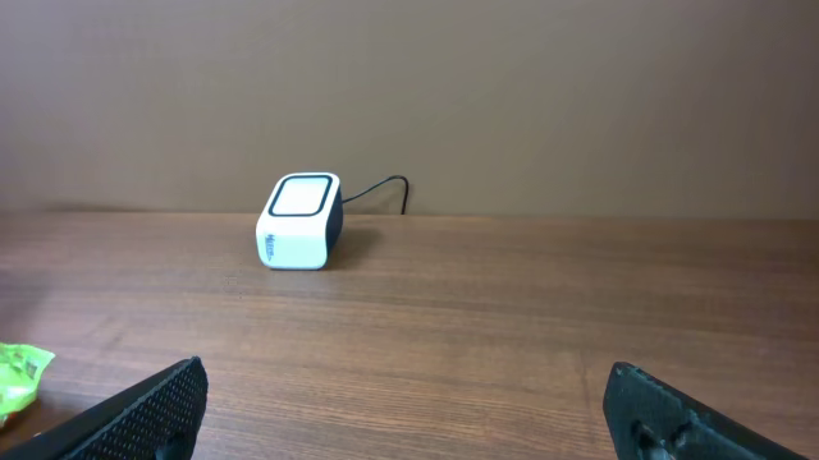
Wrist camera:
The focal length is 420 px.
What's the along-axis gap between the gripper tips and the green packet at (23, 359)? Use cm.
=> 17.3
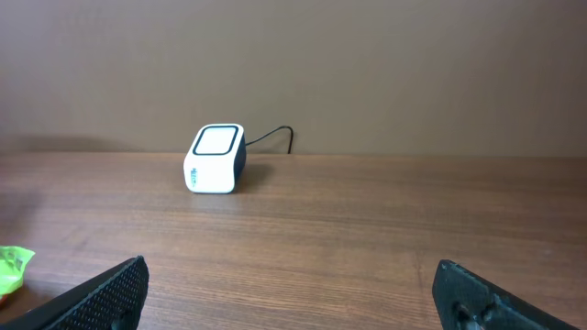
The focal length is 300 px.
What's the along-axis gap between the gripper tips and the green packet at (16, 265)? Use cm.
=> 16.6
